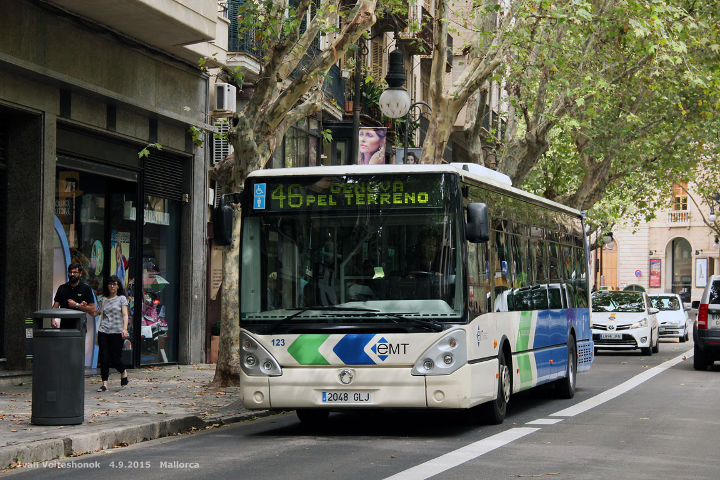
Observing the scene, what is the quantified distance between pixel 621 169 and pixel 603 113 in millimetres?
5455

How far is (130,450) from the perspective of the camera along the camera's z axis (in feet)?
32.8

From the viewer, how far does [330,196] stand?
1103cm

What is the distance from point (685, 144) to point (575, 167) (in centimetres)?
536

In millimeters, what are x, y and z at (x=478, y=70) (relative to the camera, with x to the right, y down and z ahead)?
(2324, -3329, 20906)

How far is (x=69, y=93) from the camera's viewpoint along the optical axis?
1683 cm

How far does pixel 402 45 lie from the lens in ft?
120

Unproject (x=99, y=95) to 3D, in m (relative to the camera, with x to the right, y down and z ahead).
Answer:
(-4.20, -2.33, 17.16)

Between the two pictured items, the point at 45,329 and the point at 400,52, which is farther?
the point at 400,52

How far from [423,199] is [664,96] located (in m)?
18.0

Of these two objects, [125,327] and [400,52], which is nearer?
[125,327]

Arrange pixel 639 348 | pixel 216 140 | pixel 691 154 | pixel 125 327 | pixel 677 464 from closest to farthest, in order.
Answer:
pixel 677 464, pixel 125 327, pixel 216 140, pixel 639 348, pixel 691 154

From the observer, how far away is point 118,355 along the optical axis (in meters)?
15.0

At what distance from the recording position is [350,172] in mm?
11055

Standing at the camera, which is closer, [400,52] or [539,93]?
[400,52]

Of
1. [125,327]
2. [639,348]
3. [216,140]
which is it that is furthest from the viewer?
[639,348]

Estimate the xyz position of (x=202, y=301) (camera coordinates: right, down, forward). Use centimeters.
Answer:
(-314, 123, 2130)

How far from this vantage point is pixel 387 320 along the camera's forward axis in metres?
10.6

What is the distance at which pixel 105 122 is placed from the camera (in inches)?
704

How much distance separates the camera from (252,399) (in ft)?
35.9

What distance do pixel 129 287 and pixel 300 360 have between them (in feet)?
30.9

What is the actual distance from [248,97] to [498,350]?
42.2 feet

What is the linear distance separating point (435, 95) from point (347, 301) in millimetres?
10618
